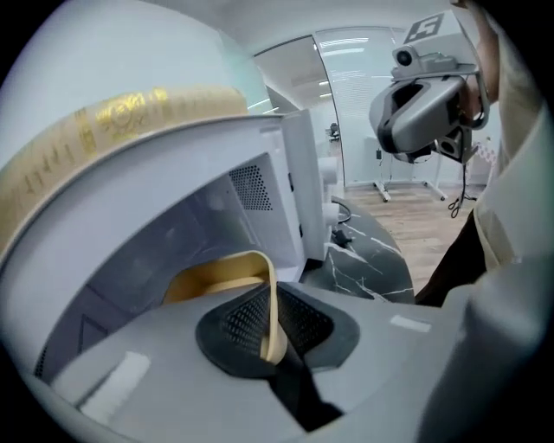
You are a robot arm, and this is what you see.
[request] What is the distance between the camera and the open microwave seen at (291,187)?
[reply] ~152 millimetres
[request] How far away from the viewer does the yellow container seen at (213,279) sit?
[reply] ~158 millimetres
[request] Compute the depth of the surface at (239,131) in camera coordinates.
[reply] ~78 millimetres
